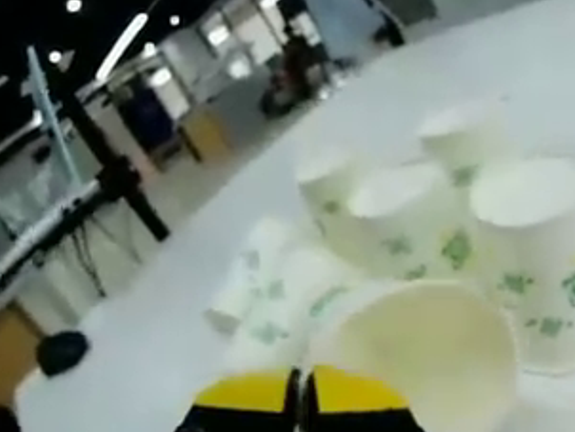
For this photo, is pixel 478,80 or pixel 124,46 closer to the camera?
pixel 478,80

Please report the distance between the lens and pixel 541,297. (in millimetres) Digits only.
132

If I'm looking through this camera, how far away is pixel 515,14? (in millimetres) Digits only.
736

How far does pixel 297,255 sit from pixel 193,389? (in millimetres) Digits only.
145

Please determine how far apart pixel 128,122 and pixel 478,80 are. (in millimetres) Digits only.
5712

Which one is more in the foreground, pixel 193,389 or pixel 128,122?
pixel 193,389

Estimate depth: pixel 297,255. (in millimetres) Digits only.
232

how far away is pixel 124,46 from pixel 515,14
(in millimetres) Digits only.
5776

